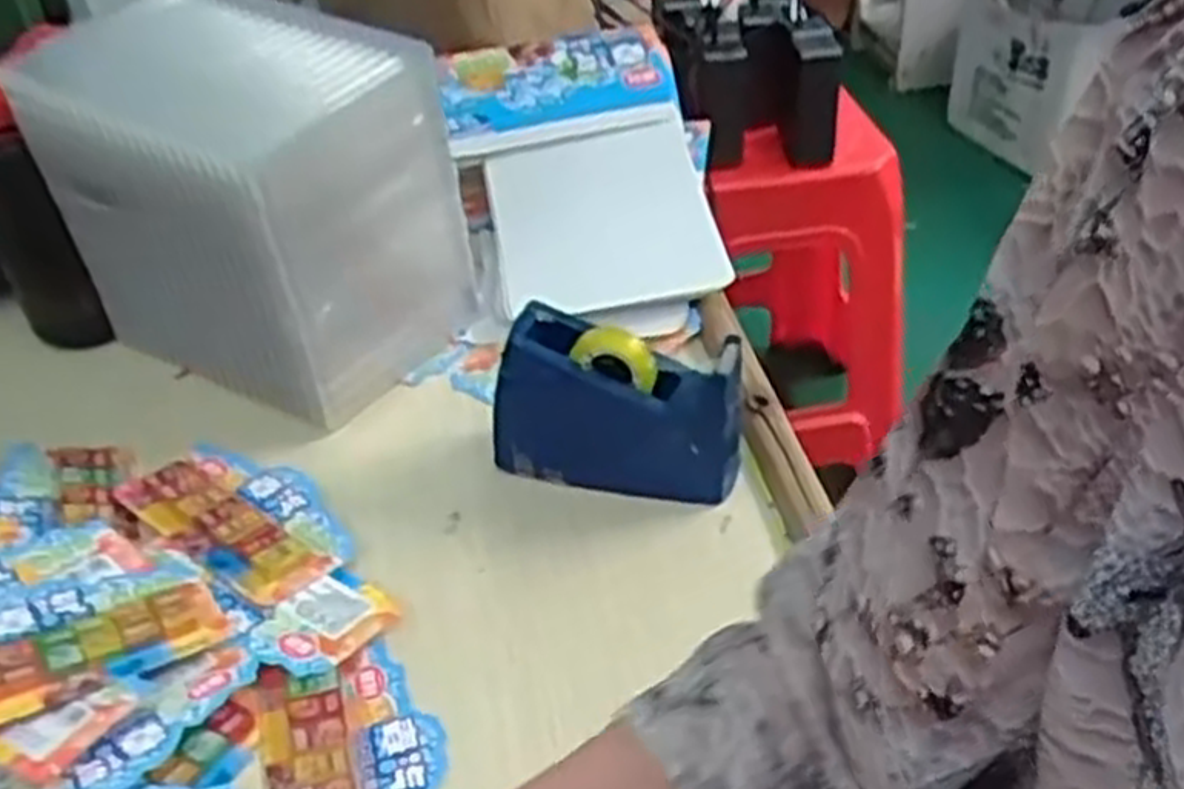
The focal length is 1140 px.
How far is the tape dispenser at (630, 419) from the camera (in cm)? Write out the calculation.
Endpoints: (495, 381), (741, 433)
True span: about 14.0 cm
Span in the image = sqrt((741 - 495)^2 + (433 - 381)^2) = 251 px
Distance = focal length * true span / span in the image = 1140 * 14.0 / 251 = 63.6 cm
